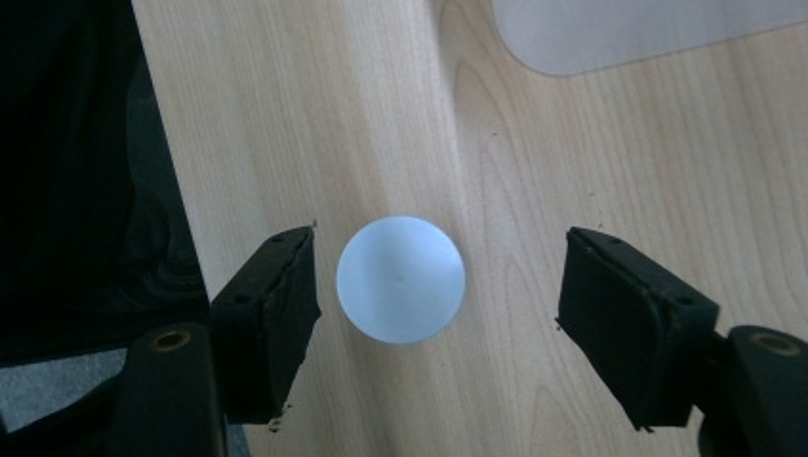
Do you know how wide the white cap seen at x=399, y=271 is? Tell me briefly.
Measured across, the white cap seen at x=399, y=271 comes to 3.9 centimeters.
How far back from the lens is the white cap seen at x=399, y=271? Tell me briefly.
Measured from the camera, the white cap seen at x=399, y=271 is 12.7 centimeters away.
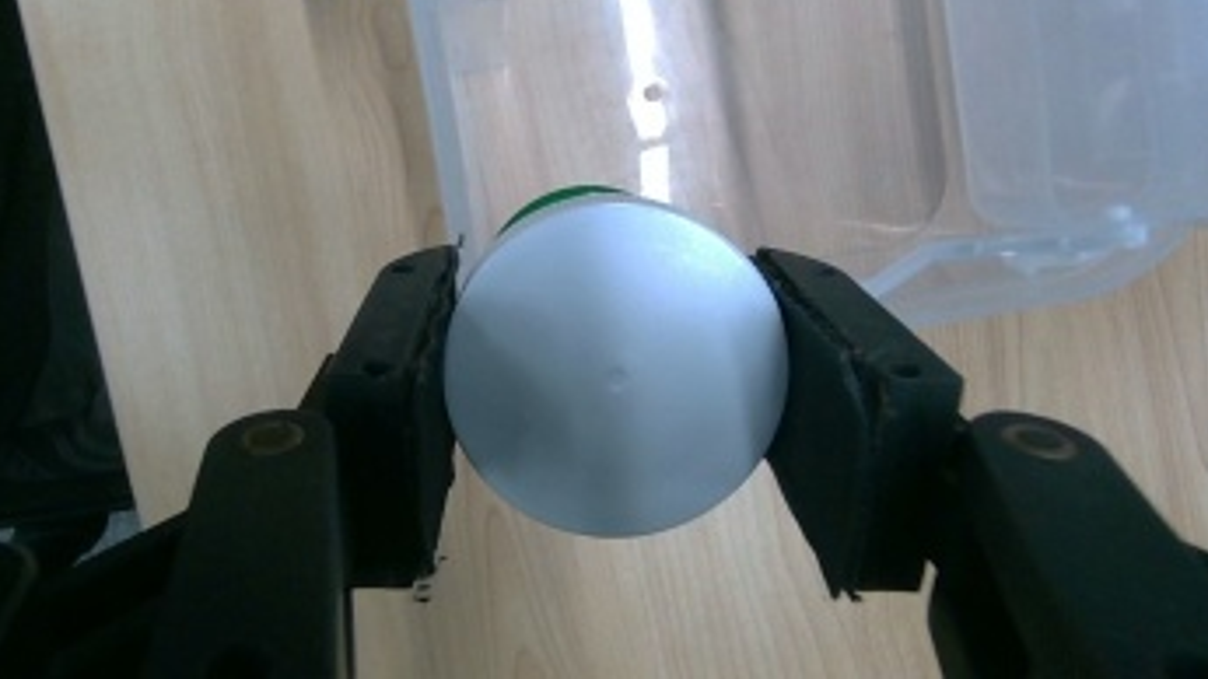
How far back from the lens is the white cap seen at x=618, y=337? Tell me briefly.
Measured from the camera, the white cap seen at x=618, y=337 is 8.4 centimeters away.
